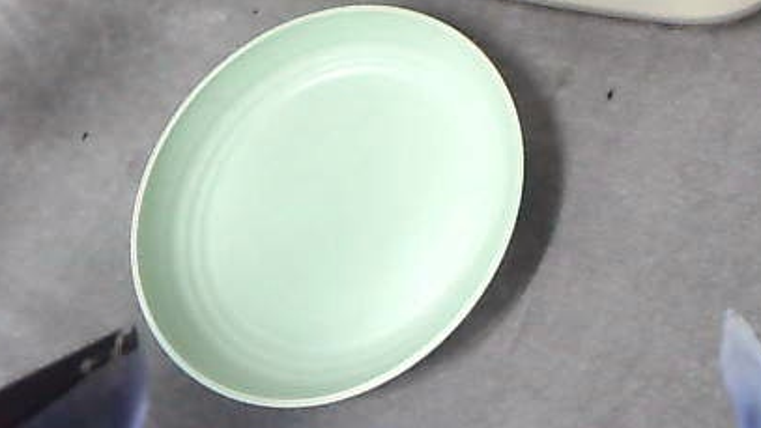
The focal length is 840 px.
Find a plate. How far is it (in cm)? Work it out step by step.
Location: (328, 202)
Edge pixels: (173, 360), (482, 50)
Apparent size = √((482 − 173)² + (360 − 50)²) = 438 px
Real size ≈ 20.0 cm
Distance = focal length × real size / apparent size = 840 × 20.0 / 438 = 38.4 cm
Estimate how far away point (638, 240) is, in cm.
35.9
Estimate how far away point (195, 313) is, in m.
0.404
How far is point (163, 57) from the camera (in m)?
0.495
